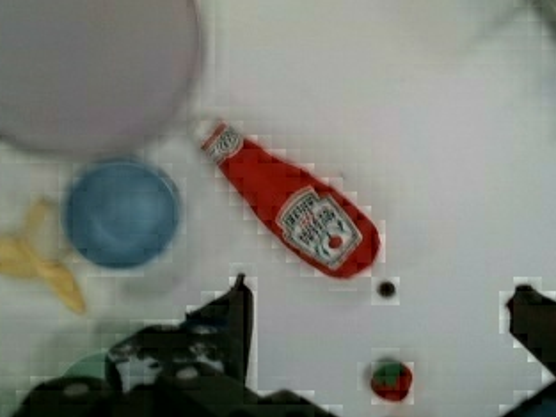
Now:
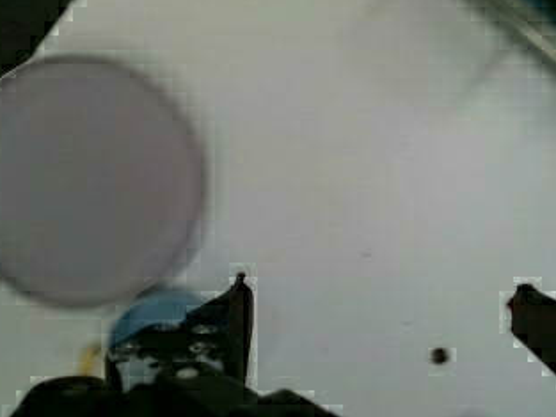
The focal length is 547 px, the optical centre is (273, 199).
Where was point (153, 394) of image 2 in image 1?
on the gripper
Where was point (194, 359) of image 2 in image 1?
on the gripper
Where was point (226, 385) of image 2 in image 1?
on the gripper
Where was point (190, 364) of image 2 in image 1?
on the gripper
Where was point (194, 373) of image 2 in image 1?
on the gripper
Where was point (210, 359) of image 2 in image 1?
on the gripper
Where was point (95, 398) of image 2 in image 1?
on the gripper
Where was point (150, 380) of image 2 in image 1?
on the gripper
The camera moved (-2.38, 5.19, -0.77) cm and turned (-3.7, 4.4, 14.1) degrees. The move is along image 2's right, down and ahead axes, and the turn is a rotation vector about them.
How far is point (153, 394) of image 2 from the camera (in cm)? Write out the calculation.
In image 1: it moves with the camera, so can't triangulate
Estimated depth: about 9.9 cm
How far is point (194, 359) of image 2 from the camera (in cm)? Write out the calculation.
In image 1: it moves with the camera, so can't triangulate
Estimated depth: about 10.6 cm
